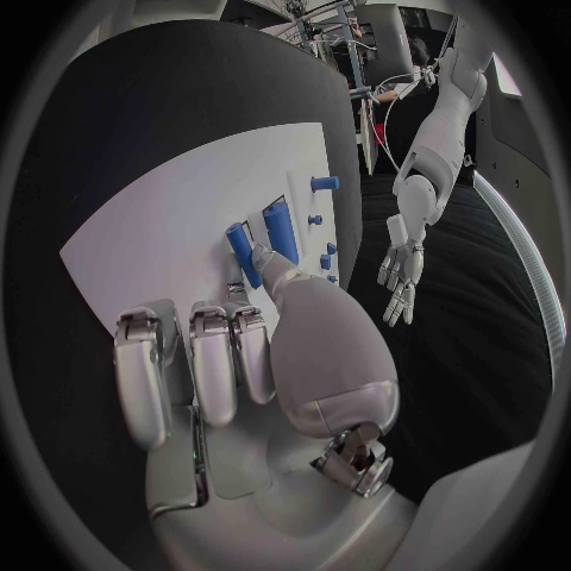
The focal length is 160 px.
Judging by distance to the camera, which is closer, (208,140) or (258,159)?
(208,140)

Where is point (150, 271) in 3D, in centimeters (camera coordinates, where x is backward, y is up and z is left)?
(-9.1, 0.8, 9.4)

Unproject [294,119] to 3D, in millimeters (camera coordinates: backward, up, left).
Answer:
(-193, 202, -20)

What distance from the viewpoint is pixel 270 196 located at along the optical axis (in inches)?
6.96

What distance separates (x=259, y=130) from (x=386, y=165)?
247.0cm

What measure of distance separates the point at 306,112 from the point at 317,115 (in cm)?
4.8

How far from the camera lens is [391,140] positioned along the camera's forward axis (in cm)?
146.3

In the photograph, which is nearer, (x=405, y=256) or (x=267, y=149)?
(x=267, y=149)

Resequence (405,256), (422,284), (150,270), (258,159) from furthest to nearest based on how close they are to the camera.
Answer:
1. (422,284)
2. (405,256)
3. (258,159)
4. (150,270)

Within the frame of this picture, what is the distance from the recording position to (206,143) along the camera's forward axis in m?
0.109

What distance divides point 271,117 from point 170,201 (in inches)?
6.02

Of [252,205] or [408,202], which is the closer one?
[252,205]

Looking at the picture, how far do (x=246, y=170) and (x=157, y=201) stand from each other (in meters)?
0.091

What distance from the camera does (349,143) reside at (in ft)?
1.376

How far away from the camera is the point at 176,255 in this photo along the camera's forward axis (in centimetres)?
10.6

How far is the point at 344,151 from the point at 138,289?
51.7cm

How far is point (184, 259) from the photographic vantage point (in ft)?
0.369

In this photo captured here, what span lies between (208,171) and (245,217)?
0.052 m

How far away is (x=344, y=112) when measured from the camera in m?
0.368

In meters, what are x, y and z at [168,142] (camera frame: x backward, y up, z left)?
(-0.085, 0.088, 0.087)

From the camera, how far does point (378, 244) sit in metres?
1.120

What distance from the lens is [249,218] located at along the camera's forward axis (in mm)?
158

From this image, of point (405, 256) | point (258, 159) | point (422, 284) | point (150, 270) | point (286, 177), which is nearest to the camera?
point (150, 270)
